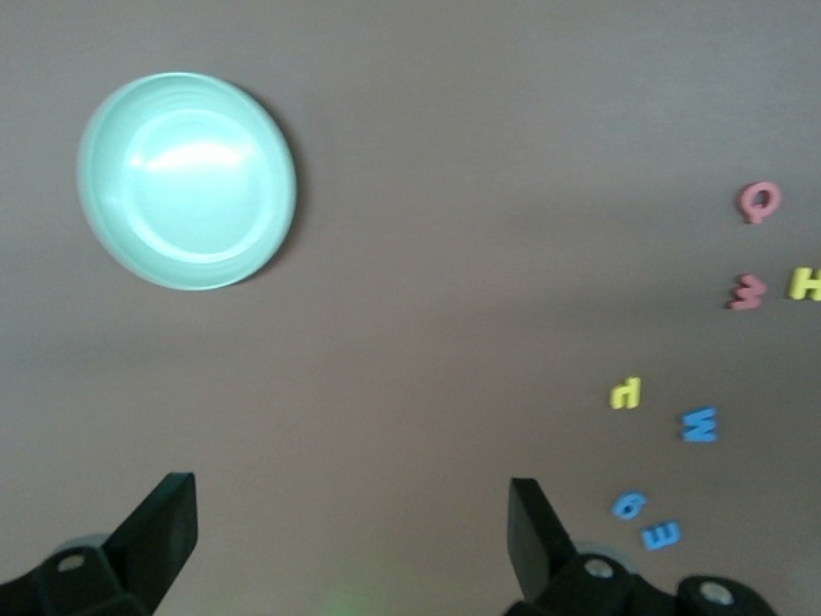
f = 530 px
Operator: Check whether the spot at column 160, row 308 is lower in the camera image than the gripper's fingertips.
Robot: No.
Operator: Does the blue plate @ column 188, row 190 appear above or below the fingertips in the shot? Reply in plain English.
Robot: In the shot, the blue plate @ column 188, row 190 is above the fingertips.
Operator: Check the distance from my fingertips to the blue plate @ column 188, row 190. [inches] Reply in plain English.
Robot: The blue plate @ column 188, row 190 is located 16.9 in from the end effector's fingertips.
